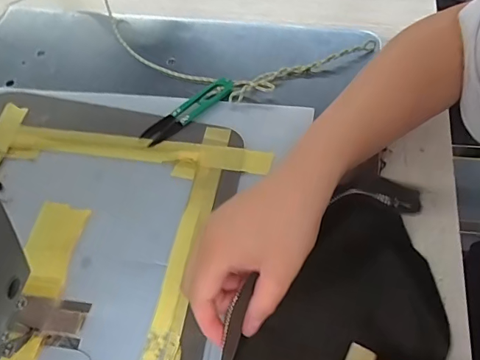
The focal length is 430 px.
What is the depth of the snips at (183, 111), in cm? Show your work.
Edges: (148, 139), (233, 81)
Actual size ≈ 10.3 cm
Apparent size = √((233 - 148)² + (139 - 81)²) = 103 px
Depth = focal length · actual size / apparent size = 430 · 10.3 / 103 = 43.0 cm
